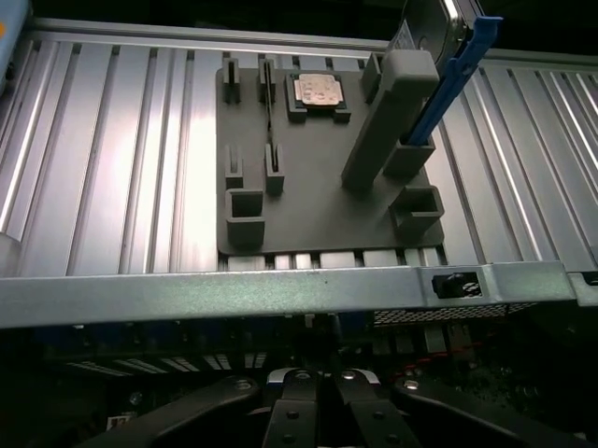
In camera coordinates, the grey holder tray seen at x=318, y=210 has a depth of 34cm.
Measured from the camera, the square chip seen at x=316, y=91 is 38cm away.
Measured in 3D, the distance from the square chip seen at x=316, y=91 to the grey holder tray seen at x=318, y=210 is 13cm.
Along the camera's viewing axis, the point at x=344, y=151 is 38cm out.
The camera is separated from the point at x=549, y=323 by 24cm.
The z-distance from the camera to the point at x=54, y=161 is 33cm.
